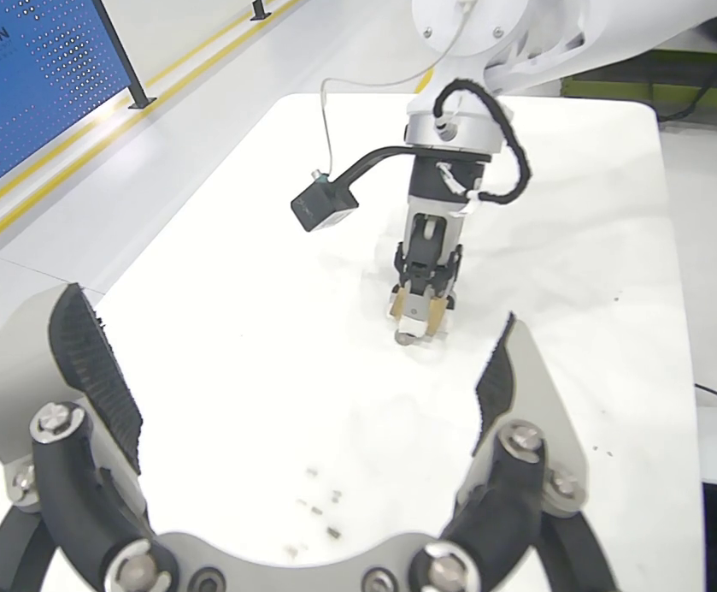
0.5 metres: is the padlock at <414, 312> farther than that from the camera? No.
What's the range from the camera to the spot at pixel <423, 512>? Around 29 centimetres.
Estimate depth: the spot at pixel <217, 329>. Around 42 centimetres.
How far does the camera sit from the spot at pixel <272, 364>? Around 39 centimetres.
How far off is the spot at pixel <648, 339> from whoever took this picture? Around 37 centimetres.
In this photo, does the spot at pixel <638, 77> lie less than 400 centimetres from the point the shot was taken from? Yes.
